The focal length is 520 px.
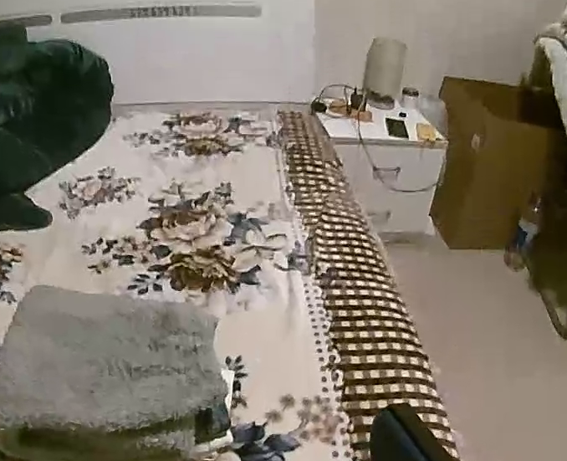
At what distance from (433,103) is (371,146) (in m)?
0.44

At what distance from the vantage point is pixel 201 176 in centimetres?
135.4

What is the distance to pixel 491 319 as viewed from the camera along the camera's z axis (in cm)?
174.5

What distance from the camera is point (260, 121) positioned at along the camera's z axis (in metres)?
1.69

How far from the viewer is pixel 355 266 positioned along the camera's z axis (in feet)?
3.58

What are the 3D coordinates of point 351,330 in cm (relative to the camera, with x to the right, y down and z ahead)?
(12.6, 17.7, 92.4)

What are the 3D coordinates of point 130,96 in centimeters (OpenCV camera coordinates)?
(-52.9, -48.5, 176.8)

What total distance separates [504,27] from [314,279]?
5.157ft

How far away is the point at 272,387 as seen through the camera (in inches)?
31.55

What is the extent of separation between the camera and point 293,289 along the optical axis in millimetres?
1010

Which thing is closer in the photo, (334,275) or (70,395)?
(70,395)

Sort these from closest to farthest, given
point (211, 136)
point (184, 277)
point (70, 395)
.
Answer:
point (70, 395), point (184, 277), point (211, 136)

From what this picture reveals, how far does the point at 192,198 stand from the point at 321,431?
70.2 centimetres

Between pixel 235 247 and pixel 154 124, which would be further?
pixel 154 124

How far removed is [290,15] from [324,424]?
1434mm

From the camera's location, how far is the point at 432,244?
2058 millimetres

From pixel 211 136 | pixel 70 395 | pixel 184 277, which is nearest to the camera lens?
pixel 70 395

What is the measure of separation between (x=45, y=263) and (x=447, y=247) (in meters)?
1.57

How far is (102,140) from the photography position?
148.6cm

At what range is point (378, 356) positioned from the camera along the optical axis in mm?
879

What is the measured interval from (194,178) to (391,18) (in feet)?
3.50

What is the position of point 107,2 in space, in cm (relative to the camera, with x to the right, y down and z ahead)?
(-56.1, -79.1, 158.9)
